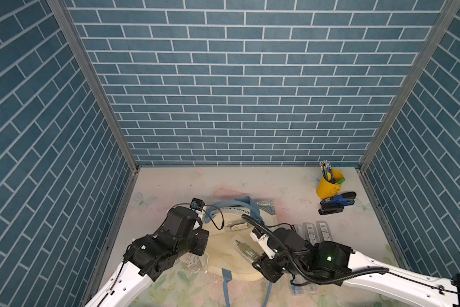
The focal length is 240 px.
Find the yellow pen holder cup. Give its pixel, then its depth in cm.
(326, 189), 104.6 cm
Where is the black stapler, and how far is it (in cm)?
(326, 208), 104.8 cm
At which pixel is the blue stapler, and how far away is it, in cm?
(347, 198), 107.2 cm
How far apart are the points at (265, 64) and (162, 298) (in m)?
0.914
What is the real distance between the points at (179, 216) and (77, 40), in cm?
74.9
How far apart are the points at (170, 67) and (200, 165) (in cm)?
52.1
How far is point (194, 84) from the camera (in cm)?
94.7
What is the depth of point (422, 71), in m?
0.883
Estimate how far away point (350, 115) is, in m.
1.055
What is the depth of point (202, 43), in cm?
83.3
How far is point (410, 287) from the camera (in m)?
0.438
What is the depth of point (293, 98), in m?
0.991
